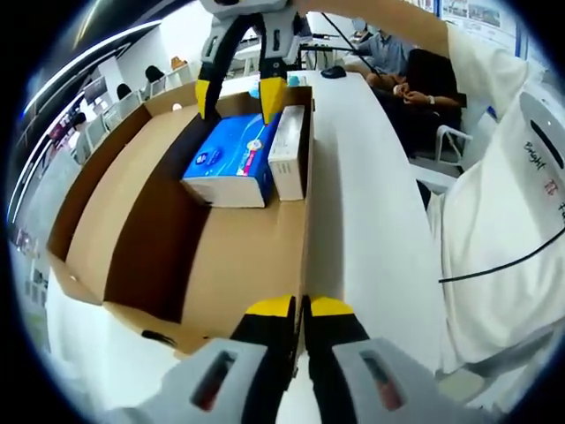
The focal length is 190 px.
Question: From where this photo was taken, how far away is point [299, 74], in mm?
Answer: approx. 534 mm

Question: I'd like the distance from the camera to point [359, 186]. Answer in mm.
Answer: approx. 238 mm

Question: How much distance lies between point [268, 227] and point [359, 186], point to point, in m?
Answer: approx. 0.132 m

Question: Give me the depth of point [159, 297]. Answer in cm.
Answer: approx. 14.6 cm

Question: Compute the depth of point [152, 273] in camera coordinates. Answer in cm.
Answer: approx. 14.2 cm

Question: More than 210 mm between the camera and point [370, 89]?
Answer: yes

